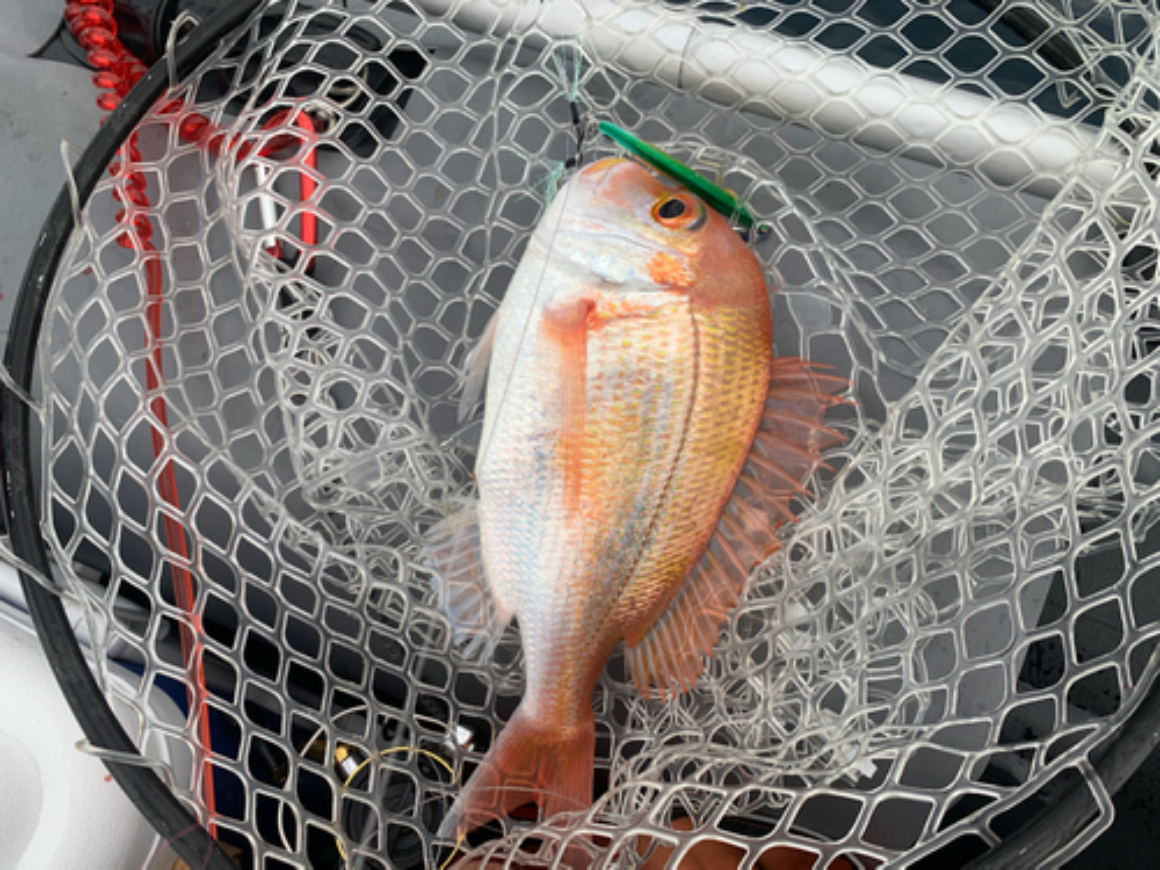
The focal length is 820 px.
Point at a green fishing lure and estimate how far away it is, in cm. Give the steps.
Pixel: (680, 175)
Opposite edges: (602, 124), (759, 228)
Size in pixels = sqrt((759 - 602)^2 + (228 - 124)^2) = 188 px
Real size: about 9.5 cm
Distance from the camera = focal length * real size / size in pixels = 820 * 9.5 / 188 = 41.4 cm
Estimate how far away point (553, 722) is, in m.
0.432
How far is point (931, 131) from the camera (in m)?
0.467
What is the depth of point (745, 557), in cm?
42.7
